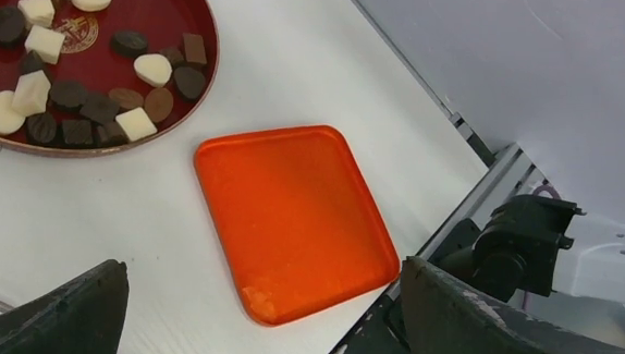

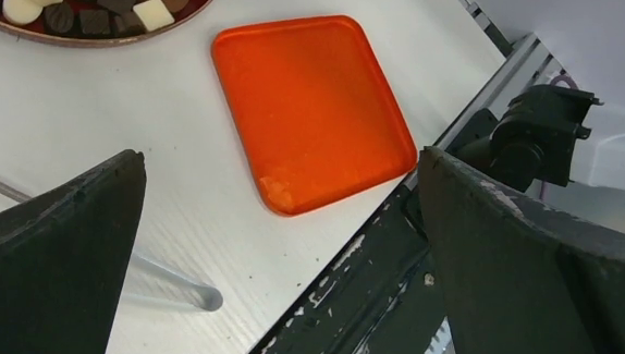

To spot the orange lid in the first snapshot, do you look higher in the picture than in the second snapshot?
no
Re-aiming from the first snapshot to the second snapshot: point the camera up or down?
down
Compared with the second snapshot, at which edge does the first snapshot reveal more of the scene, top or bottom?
top
